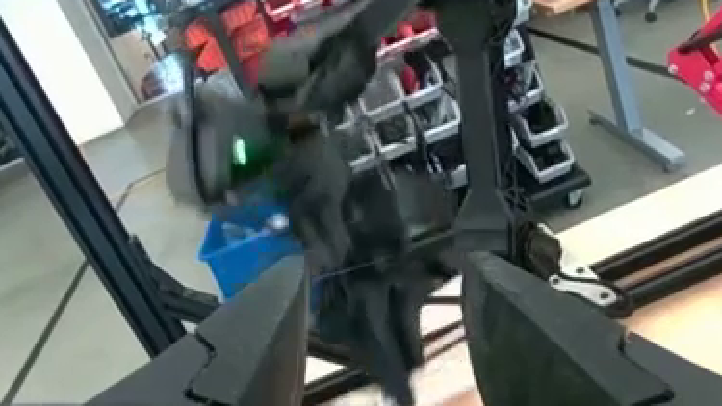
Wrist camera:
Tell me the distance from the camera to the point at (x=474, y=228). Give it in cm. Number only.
61.9
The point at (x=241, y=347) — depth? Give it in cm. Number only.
6.9
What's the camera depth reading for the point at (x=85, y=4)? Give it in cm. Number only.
510.1
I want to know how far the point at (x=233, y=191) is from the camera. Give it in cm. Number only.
38.6
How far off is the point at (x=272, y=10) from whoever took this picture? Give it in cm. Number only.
224.5
